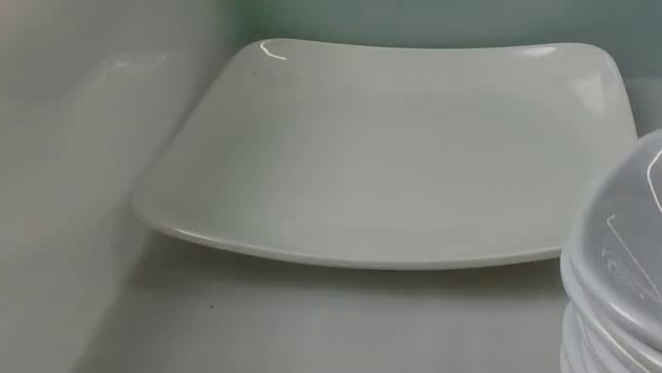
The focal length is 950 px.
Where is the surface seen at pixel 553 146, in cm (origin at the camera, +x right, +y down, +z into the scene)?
(12.1, -2.2, 50.7)

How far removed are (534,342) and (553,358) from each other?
0.042 feet

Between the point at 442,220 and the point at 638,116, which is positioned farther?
the point at 638,116

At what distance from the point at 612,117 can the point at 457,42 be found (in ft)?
0.477

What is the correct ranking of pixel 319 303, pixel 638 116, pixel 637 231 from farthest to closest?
pixel 638 116 > pixel 319 303 > pixel 637 231

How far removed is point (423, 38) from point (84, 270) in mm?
300

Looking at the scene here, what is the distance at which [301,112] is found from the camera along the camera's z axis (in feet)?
1.839

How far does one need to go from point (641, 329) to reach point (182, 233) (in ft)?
0.824

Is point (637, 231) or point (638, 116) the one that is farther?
point (638, 116)

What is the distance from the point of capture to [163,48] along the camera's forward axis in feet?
1.724

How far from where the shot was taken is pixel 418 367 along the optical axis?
379 mm

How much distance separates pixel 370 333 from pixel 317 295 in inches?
1.47

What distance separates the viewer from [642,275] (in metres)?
0.254

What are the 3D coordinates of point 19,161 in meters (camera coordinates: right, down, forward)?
(-0.117, -0.009, 0.371)

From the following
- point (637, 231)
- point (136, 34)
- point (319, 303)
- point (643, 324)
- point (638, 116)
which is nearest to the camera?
point (643, 324)

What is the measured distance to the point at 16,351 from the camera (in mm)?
361

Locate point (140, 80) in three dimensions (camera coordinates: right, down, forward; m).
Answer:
(-0.095, -0.053, 0.490)

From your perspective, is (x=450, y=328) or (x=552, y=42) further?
(x=552, y=42)

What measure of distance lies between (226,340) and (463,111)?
0.717ft

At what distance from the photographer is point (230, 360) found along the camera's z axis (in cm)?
39.4

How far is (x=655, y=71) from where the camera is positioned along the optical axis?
0.601 meters

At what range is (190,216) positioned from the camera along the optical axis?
1.491 feet

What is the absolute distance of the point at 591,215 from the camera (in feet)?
0.845
